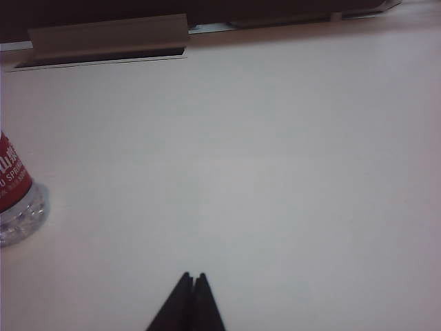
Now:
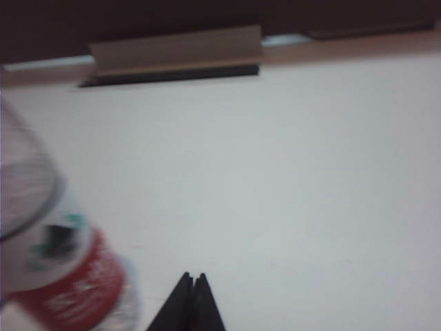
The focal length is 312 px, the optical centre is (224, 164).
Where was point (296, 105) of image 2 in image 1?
[209, 76]
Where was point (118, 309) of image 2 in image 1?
[36, 204]
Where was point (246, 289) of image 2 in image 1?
[144, 194]
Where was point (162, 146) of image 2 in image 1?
[90, 109]
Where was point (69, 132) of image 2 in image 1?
[6, 102]
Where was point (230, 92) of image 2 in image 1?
[156, 68]
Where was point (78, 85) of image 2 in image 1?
[18, 66]
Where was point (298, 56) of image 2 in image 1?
[219, 41]
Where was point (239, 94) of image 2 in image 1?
[164, 70]
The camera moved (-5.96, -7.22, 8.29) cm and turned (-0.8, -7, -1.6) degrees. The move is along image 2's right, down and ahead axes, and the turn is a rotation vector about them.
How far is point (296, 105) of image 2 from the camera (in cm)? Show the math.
Same point in image 1: (209, 76)
Lens distortion: small
Corrected for the turn = (209, 76) rotated by (0.8, 7, 1.6) degrees = (250, 71)
Disparity in x = 250 − 296 = -46 px
Pixels from centre = 250 − 224 = 26 px
Depth = (focal length × move right − pixels from centre × move ahead) ÷ disparity = (312 × (-5.96) − 26 × 8.29) ÷ (-46) = (-1859.52 − 215.54) ÷ (-46) = -2075.06 ÷ (-46) = 45.1 cm
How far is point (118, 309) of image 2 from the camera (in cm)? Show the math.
Same point in image 1: (36, 204)
Lens distortion: small
Corrected for the turn = (36, 204) rotated by (0.8, 7, 1.6) degrees = (84, 193)
Disparity in y = 193 − 309 = -116 px
Pixels from centre = 193 − 164 = 29 px
Depth = (focal length × move down − pixels from centre × move ahead) ÷ disparity = (312 × (-7.22) − 29 × 8.29) ÷ (-116) = (-2252.64 − 240.41) ÷ (-116) = -2493.05 ÷ (-116) = 21.5 cm
